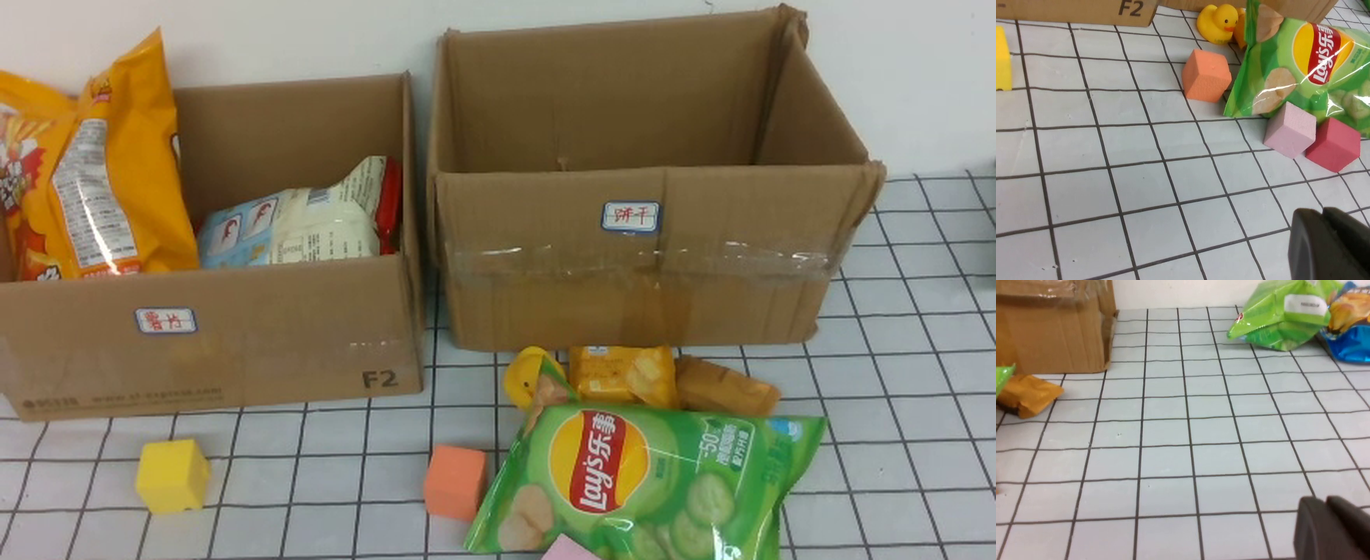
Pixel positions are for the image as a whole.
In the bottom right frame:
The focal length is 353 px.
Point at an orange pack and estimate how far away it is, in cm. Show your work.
Location: (1028, 394)
Opposite edges: (1017, 412), (1041, 379)
Span in pixels = √((1041 − 1017)² + (412 − 379)²) = 41 px
Real span ≈ 4.4 cm
Depth = focal length × real span ÷ span in pixels = 353 × 4.4 ÷ 41 = 37.9 cm
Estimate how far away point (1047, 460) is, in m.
0.334
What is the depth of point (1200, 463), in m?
0.336
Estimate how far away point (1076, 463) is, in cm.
33.3
